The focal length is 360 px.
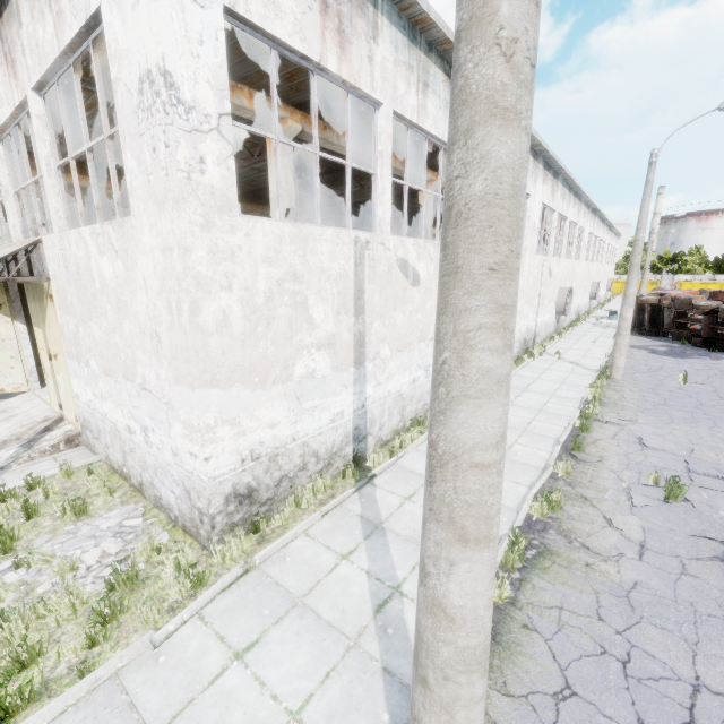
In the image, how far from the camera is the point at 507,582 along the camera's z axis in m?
5.09

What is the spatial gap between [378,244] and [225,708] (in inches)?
313

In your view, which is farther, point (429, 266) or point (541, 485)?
point (429, 266)

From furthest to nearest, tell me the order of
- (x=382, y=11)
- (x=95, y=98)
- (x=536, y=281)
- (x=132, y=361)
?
1. (x=536, y=281)
2. (x=95, y=98)
3. (x=382, y=11)
4. (x=132, y=361)

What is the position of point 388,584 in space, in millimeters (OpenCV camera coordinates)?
(401, 3356, 5465)

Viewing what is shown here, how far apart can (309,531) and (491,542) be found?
530cm

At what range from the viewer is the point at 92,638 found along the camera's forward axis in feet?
14.8

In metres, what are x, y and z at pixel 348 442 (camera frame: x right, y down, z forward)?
(-0.30, 1.89, 8.47)

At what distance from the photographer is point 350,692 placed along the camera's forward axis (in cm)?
406

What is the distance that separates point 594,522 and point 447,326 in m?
7.13

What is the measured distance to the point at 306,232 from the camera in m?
6.50

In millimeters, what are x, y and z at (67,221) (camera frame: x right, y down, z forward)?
(-6271, -2997, 7703)

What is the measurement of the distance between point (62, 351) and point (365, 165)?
16.0 meters

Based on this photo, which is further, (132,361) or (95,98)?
(95,98)

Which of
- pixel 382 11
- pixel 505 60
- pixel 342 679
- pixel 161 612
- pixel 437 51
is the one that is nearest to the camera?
pixel 505 60

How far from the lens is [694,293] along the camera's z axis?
25.1 metres

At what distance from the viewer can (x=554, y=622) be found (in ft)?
16.0

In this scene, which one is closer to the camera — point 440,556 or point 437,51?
point 440,556

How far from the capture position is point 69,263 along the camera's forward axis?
7.61 metres

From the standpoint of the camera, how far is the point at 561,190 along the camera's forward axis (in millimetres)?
21688

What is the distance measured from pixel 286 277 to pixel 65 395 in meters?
8.17

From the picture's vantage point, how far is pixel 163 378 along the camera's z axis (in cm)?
585

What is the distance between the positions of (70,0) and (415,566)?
32.7 ft
